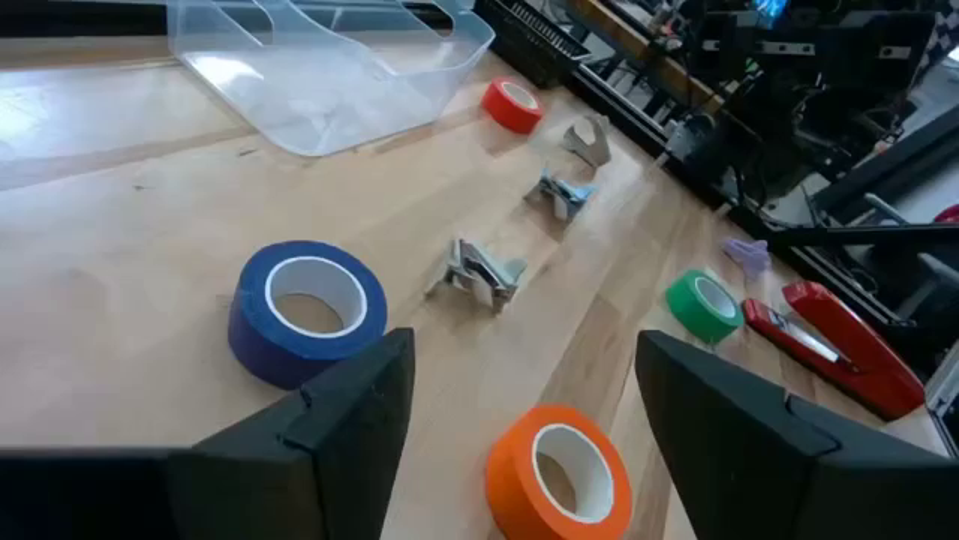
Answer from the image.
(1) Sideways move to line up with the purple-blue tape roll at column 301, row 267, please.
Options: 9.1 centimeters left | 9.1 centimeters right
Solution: 9.1 centimeters left
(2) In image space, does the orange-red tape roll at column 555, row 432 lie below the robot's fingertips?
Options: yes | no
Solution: yes
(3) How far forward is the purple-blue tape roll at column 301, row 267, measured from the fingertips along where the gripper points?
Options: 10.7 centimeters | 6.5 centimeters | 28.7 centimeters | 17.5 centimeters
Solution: 10.7 centimeters
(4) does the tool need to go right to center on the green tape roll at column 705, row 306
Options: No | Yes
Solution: Yes
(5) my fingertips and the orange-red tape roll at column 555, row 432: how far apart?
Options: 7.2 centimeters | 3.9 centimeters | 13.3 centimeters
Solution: 13.3 centimeters
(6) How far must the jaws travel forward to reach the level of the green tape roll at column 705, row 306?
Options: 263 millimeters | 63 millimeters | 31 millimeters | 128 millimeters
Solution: 263 millimeters
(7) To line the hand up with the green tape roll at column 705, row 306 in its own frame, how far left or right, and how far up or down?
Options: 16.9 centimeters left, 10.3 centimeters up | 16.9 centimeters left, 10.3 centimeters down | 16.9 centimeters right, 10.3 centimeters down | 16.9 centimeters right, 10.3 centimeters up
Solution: 16.9 centimeters right, 10.3 centimeters down
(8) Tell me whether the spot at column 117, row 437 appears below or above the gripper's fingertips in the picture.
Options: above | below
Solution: below
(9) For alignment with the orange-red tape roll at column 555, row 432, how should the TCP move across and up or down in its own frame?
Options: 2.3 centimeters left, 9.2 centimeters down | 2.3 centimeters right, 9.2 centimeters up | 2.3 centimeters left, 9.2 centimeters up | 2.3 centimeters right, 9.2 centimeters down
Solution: 2.3 centimeters right, 9.2 centimeters down
